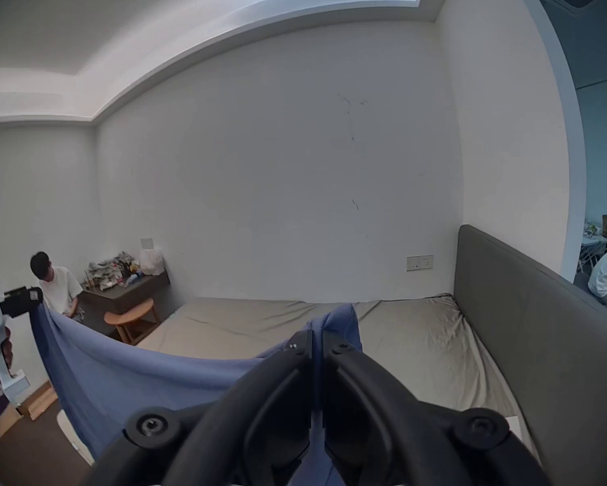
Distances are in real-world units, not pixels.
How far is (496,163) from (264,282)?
5.108 ft

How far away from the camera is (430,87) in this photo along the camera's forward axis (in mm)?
1017

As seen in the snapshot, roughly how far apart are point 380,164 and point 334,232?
1.600 ft

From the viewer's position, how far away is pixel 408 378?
79.5cm

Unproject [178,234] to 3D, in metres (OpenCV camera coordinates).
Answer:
(-0.997, -0.065, 1.667)

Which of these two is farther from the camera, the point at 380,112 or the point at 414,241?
the point at 414,241

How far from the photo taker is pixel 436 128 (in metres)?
1.083

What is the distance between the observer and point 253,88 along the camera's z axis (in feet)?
4.096

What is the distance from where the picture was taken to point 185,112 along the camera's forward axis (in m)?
1.389

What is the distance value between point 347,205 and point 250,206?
2.033 ft

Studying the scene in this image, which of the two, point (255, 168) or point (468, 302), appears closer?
point (468, 302)

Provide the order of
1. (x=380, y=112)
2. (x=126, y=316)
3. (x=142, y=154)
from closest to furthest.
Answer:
1. (x=380, y=112)
2. (x=126, y=316)
3. (x=142, y=154)

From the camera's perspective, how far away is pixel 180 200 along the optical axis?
157.9 centimetres

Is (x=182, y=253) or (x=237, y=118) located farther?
(x=182, y=253)

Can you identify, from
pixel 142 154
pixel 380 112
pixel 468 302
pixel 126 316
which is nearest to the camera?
pixel 468 302

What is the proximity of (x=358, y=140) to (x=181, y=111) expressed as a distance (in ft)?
4.318

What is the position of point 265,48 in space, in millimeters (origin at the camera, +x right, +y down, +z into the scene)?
(-270, -1280, 1150)

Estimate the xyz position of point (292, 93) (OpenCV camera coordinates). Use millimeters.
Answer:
(-75, -906, 1210)

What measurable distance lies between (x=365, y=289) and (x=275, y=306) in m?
0.620

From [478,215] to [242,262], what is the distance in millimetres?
1517

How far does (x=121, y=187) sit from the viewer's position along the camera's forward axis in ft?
5.619

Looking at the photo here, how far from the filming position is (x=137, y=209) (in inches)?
67.65

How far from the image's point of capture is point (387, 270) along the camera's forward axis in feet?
4.535
